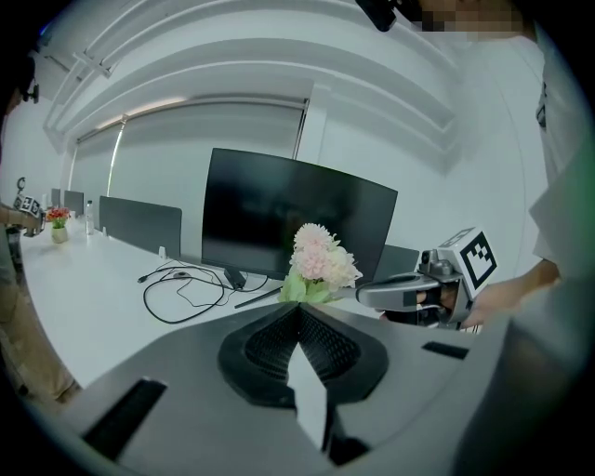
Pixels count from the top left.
Measured from the camera, the closer of the spot at pixel (412, 204) and the flowers at pixel (322, 261) is the flowers at pixel (322, 261).
The depth of the spot at pixel (253, 270) is 0.418 metres.
In camera coordinates, the spot at pixel (354, 204) has a depth of 0.399 metres.
Taking depth into account, the spot at pixel (245, 126) and the flowers at pixel (322, 261) are 0.916 metres apart.
The spot at pixel (286, 221) sits 0.393 metres from the camera.
